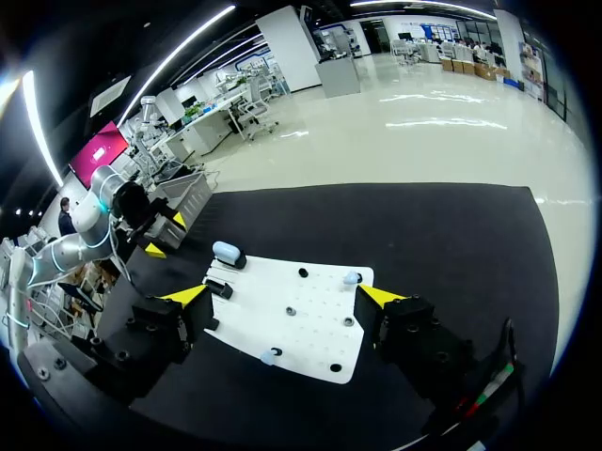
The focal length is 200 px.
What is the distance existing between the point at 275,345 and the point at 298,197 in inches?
11.27

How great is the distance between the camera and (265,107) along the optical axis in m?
2.804

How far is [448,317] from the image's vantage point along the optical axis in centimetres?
16.3

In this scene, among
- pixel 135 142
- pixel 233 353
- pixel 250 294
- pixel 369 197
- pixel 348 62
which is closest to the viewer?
pixel 233 353

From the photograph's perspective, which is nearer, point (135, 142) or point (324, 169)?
point (324, 169)

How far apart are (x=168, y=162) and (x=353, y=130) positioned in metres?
2.614

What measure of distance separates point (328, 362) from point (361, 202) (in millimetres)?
265

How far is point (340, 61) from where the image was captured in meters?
2.708

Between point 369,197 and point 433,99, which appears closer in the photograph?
point 369,197

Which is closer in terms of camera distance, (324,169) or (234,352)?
(234,352)

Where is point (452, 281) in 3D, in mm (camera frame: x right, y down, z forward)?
(216, 82, 188)

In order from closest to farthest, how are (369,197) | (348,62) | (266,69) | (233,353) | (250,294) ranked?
(233,353) < (250,294) < (369,197) < (348,62) < (266,69)

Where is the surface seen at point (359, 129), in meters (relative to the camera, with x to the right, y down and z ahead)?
(0.828, -1.069, 2.079)

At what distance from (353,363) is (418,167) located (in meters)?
1.622

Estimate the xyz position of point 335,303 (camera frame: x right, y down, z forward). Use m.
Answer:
(0.060, 0.110, 0.240)

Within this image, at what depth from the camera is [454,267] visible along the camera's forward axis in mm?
197

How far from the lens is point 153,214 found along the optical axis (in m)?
0.349

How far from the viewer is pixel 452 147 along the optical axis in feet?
4.295

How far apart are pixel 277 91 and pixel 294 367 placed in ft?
18.978

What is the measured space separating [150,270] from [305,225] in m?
0.454

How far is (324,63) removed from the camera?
281.0 cm

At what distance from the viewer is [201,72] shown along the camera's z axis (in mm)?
4448

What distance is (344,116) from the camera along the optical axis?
8.198 feet
